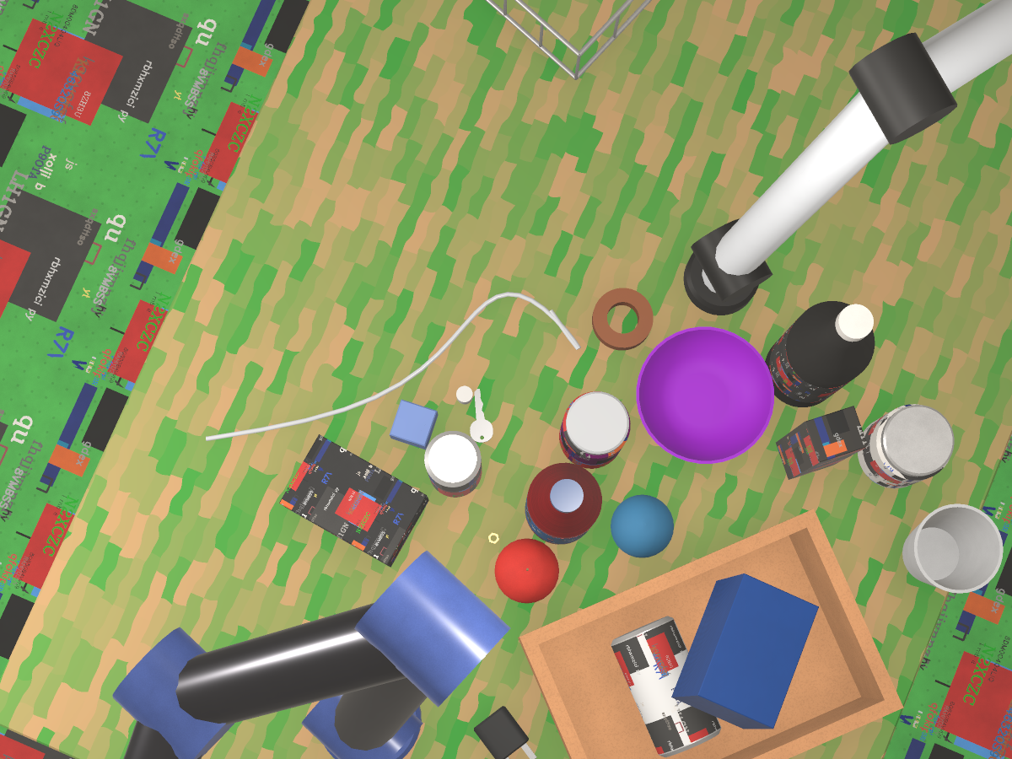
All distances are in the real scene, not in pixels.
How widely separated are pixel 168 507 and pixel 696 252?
1.898ft

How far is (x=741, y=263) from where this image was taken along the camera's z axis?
6.052 feet

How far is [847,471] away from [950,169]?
1.075 feet

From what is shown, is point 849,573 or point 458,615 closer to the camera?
point 458,615

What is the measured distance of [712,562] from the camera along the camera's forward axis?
6.071 ft

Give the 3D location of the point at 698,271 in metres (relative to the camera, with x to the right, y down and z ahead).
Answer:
(0.191, -0.107, 1.974)

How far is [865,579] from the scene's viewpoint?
77.52 inches

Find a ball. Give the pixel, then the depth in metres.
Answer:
(642, 526), 1.913 metres

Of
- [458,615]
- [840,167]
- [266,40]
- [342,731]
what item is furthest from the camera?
[266,40]

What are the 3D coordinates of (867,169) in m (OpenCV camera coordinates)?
(0.368, -0.214, 2.025)

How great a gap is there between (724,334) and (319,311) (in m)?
0.41

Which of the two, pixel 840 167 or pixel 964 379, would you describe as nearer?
pixel 840 167

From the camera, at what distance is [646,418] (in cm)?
195.9

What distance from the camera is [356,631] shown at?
4.687ft

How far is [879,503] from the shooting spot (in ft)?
6.49

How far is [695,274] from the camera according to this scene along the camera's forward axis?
6.474 ft

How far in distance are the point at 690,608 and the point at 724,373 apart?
0.24 meters

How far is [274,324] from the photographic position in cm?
199.9
